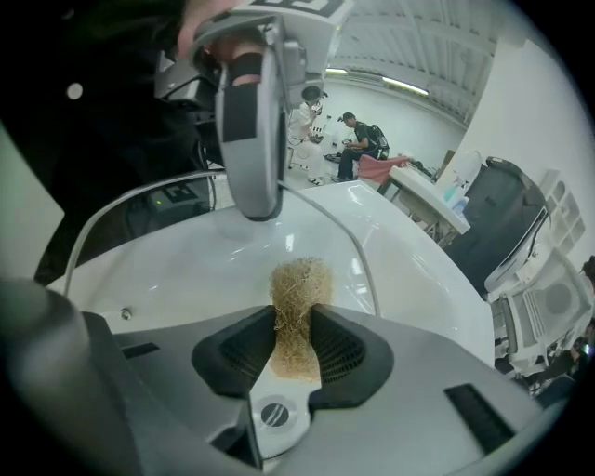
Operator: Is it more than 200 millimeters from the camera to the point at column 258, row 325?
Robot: No.
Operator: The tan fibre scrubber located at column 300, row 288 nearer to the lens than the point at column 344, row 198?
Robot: Yes.
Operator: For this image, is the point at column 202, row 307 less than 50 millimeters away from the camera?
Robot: No.
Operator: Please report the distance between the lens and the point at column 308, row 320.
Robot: 94 millimeters.
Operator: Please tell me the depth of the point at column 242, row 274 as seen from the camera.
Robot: 122 millimeters.
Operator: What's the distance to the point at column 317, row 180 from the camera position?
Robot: 2061 millimeters.
